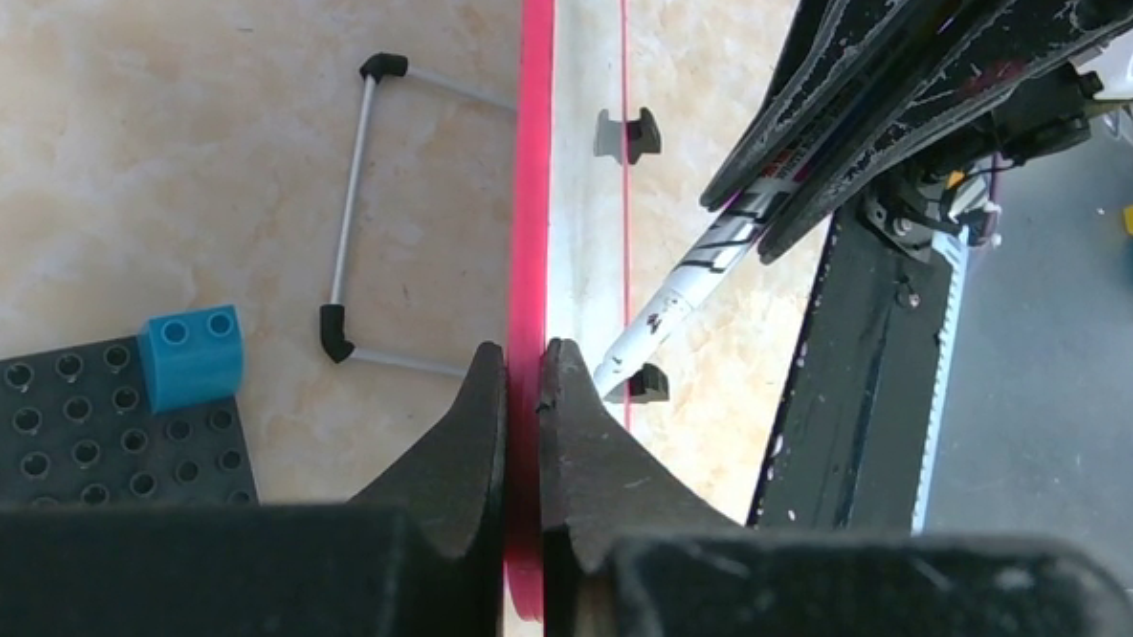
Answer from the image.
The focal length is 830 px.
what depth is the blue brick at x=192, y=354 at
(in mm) 297 mm
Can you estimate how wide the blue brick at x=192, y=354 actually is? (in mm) 35 mm
